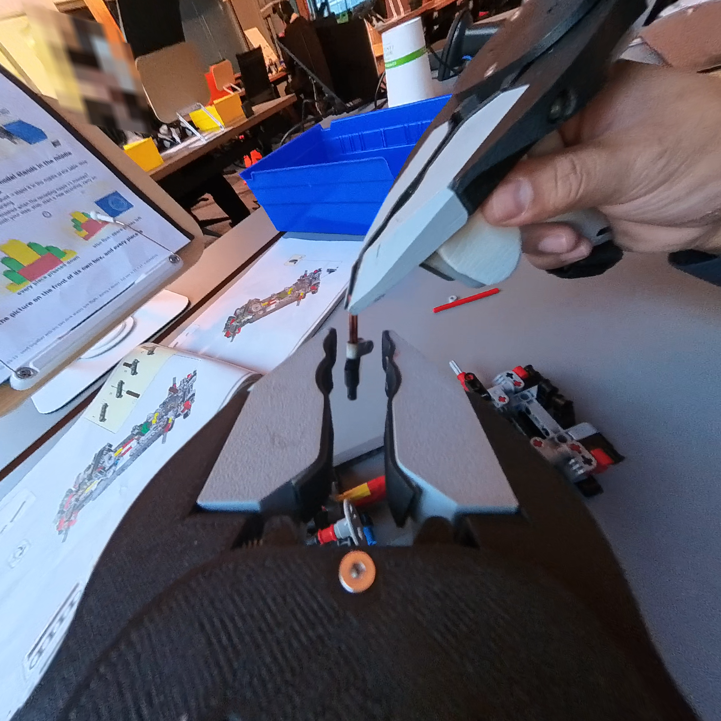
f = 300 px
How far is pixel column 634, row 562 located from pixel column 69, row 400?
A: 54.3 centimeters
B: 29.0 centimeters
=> A
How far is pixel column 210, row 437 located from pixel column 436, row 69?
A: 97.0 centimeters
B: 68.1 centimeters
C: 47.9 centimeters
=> A
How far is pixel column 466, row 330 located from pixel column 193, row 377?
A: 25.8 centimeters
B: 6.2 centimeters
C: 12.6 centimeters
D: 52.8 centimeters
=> A
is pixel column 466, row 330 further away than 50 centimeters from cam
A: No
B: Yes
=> A
